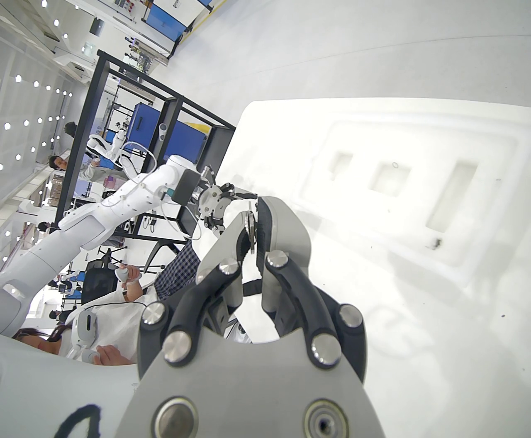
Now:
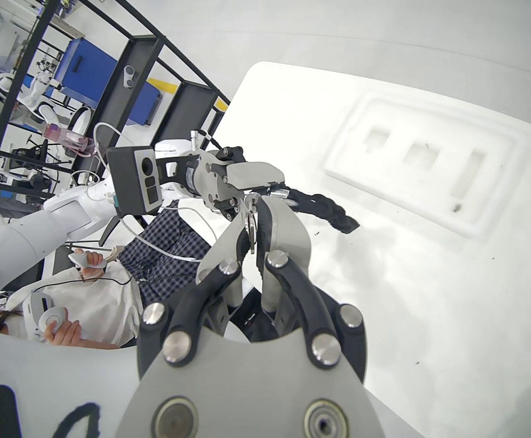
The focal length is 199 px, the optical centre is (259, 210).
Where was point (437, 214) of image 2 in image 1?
[410, 252]
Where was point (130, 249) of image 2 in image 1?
[162, 276]
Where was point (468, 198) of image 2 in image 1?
[451, 229]
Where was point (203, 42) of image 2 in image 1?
[238, 86]
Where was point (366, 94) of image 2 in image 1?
[333, 117]
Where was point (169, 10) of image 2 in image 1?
[212, 65]
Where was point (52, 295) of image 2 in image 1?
[97, 314]
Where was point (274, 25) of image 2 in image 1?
[295, 57]
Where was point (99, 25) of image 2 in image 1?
hidden
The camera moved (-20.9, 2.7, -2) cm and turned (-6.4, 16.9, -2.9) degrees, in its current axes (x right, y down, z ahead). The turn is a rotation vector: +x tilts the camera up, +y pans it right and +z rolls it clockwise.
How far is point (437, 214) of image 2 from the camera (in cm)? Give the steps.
Match in image 1: (410, 252)
Lens distortion: too large to triangulate
Depth by eye ≈ 34.8 cm
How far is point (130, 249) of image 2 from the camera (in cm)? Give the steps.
Match in image 1: (162, 276)
Lens distortion: small
Without the rotation = (162, 276) rotated by (6.4, -16.9, 2.9) degrees = (76, 256)
Parallax in x = 76 − 130 = -54 px
Pixels from centre = 76 − 259 = -183 px
Depth = (focal length × move right − pixels from centre × move ahead) ÷ parallax = (199 × (-20.9) − (-183) × (-2)) ÷ (-54) = (-4159.1 − 366) ÷ (-54) = -4525.1 ÷ (-54) = 83.8 cm
